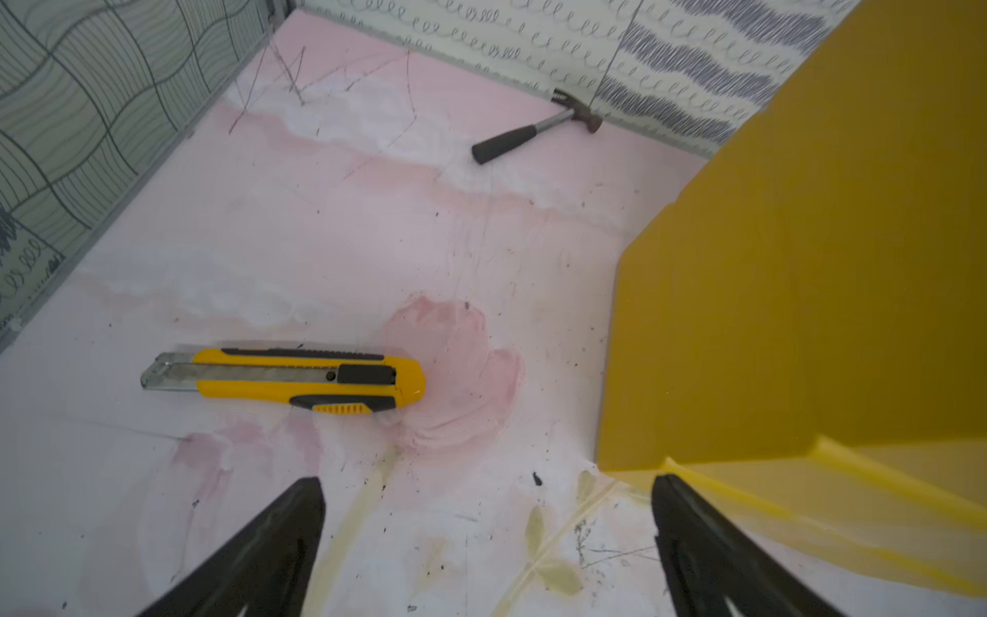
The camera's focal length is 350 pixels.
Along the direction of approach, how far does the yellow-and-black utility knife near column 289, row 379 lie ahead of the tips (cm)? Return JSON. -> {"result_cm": 11}
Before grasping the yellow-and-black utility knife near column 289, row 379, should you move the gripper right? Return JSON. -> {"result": false}
